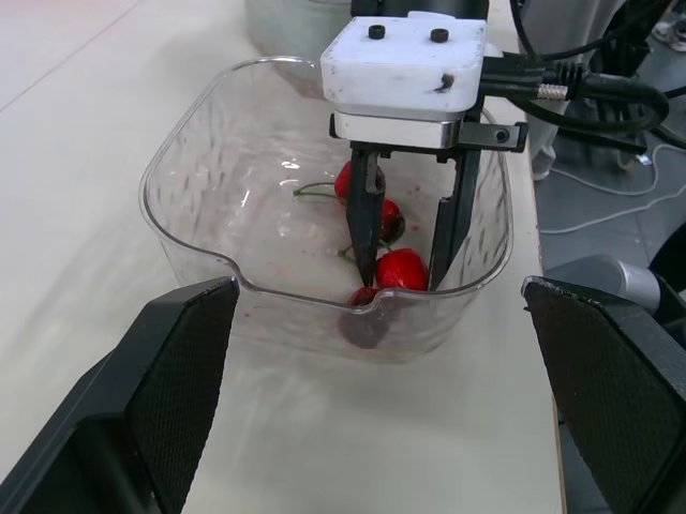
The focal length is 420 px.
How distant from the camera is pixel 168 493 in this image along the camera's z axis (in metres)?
0.064

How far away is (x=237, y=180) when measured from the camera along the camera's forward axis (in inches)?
10.95

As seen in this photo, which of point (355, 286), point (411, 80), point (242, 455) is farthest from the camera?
point (355, 286)

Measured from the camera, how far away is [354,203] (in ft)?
0.670

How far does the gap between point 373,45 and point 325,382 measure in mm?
147

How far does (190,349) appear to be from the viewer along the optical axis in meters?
0.073

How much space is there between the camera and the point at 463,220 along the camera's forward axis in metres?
0.191

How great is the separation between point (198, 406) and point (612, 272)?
39.5 centimetres

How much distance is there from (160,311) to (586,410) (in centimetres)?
7.9

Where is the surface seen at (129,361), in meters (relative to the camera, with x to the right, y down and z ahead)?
(-0.032, 0.015, 0.062)

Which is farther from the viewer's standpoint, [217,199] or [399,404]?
[217,199]

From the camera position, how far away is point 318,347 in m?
0.211

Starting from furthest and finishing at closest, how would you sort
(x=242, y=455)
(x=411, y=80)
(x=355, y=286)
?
(x=355, y=286), (x=242, y=455), (x=411, y=80)

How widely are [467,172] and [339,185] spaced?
10.8 centimetres

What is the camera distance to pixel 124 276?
0.225 m

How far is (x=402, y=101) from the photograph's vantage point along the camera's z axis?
12.5 cm

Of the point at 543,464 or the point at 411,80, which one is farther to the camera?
the point at 543,464

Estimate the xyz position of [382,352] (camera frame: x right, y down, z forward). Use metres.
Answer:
(0.019, 0.047, 0.209)

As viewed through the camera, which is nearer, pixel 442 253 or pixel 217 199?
pixel 442 253

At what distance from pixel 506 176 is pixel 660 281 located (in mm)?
273

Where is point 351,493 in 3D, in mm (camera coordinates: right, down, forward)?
(3, 99, 176)

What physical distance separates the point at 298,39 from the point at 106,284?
0.231 m

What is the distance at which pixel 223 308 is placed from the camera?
0.092m
